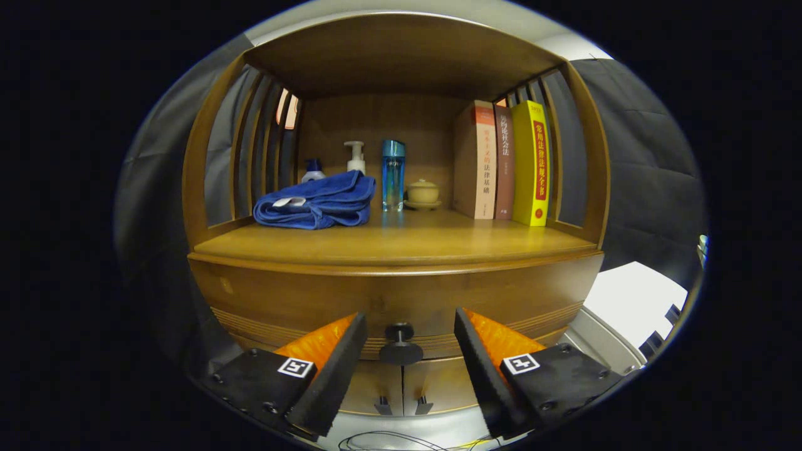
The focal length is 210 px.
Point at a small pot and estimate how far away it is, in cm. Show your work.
Location: (421, 190)
Endpoints: (407, 191), (438, 191)
Apparent size = 438 - 407 = 31 px
True size: about 7.0 cm
Depth = focal length * true size / apparent size = 210 * 7.0 / 31 = 47.4 cm
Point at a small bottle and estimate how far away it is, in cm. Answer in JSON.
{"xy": [393, 148], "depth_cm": 42.6}
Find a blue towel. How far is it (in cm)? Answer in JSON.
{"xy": [338, 195], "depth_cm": 28.9}
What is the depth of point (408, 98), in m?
0.450
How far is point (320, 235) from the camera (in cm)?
24.2
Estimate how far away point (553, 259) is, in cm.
18.8
